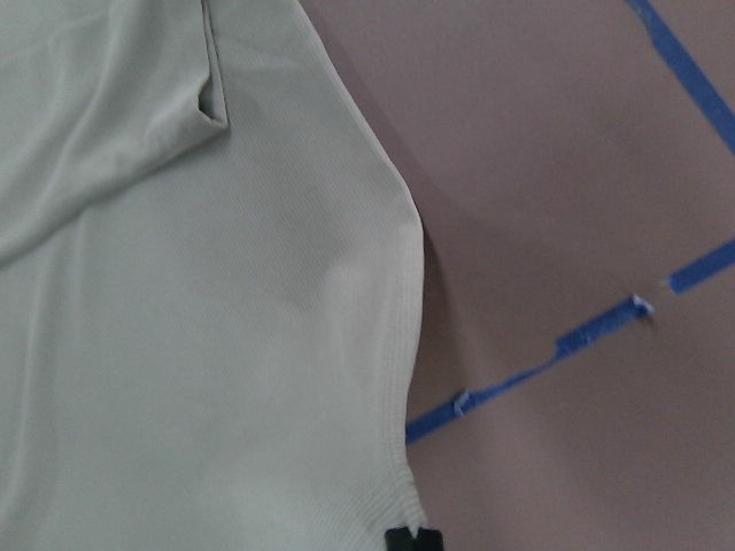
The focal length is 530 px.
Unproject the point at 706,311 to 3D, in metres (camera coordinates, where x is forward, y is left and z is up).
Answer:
(0.248, -0.158, -0.018)

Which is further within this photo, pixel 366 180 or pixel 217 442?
pixel 217 442

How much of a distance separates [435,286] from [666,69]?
0.154 m

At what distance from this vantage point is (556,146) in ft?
0.887

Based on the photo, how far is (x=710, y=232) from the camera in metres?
0.248

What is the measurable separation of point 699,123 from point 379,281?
173 mm

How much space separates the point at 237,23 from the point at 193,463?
277 millimetres

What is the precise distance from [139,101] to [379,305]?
0.720ft

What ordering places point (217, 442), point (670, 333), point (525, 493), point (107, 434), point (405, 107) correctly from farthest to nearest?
point (107, 434) > point (217, 442) > point (405, 107) > point (525, 493) > point (670, 333)

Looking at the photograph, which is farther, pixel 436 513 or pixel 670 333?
pixel 436 513

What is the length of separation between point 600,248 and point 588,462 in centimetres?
10.7

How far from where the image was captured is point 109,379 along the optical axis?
35.8 cm

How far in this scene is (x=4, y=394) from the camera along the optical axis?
393 millimetres

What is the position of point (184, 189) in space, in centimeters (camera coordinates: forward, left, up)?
(34.2, 11.9, 5.4)

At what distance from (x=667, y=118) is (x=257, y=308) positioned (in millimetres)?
239

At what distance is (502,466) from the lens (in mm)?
278

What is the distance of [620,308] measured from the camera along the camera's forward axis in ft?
0.853

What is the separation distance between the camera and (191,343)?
33.6 cm

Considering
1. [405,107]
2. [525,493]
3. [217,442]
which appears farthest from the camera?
[217,442]

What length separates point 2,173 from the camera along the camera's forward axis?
1.304ft

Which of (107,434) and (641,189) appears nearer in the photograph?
(641,189)

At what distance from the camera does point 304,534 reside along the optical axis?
0.222m

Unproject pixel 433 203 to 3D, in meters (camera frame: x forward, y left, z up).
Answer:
(0.290, -0.035, 0.038)
